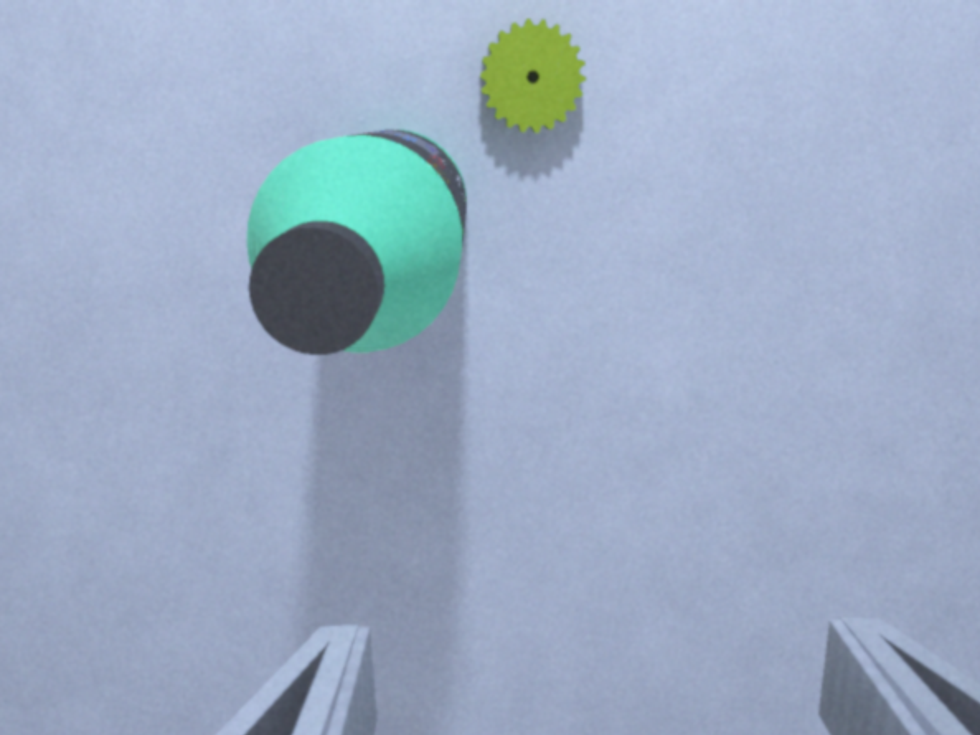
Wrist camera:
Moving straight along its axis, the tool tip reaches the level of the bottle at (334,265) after 0.10 m.
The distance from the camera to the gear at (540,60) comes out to 0.34 m.
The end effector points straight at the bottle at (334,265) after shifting 0.05 m to the left and 0.03 m up.
